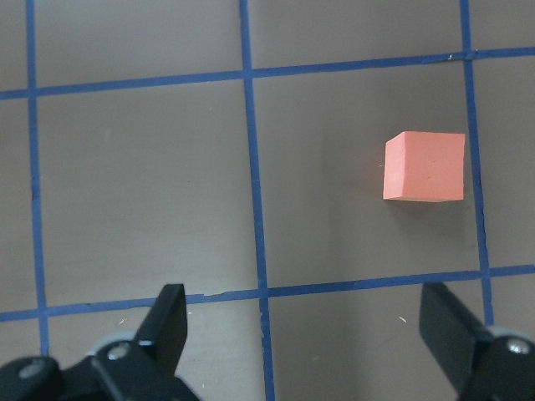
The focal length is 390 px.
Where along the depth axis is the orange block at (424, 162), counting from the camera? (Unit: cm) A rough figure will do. Roughly 37 cm.
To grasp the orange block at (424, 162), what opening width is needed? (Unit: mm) It measures about 79 mm.
